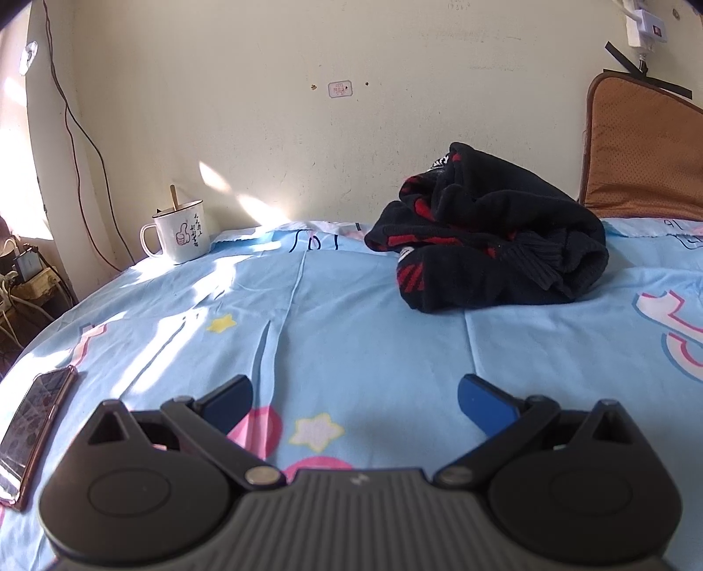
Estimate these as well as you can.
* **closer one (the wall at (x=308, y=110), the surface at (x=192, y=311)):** The surface at (x=192, y=311).
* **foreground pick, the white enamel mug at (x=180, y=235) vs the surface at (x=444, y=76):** The surface at (x=444, y=76).
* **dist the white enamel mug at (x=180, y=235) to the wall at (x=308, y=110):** 10.5 inches.
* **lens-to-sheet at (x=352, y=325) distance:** 9.7 inches.
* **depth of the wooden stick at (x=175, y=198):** 19.2 inches.
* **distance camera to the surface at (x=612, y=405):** 3.0 inches.
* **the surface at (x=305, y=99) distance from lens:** 15.9 inches.
